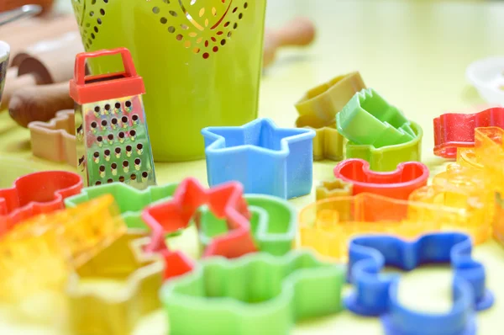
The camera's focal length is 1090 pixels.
Between the metal grater at [112, 124] and the blue cookie cutter at [261, 157], how far is it?
A. 3.9in B. 9.3in C. 6.0in D. 14.4in
A
Length of the blue cookie cutter at [261, 157]?
A. 0.4in B. 0.8in C. 1.5in D. 2.7in
D
Ignore everything else; how wide is the metal grater?
A. 3.2in B. 1.7in C. 0.9in
B
Check the length of the metal grater.
A. 1.7in B. 3.3in C. 0.9in D. 6.4in
B
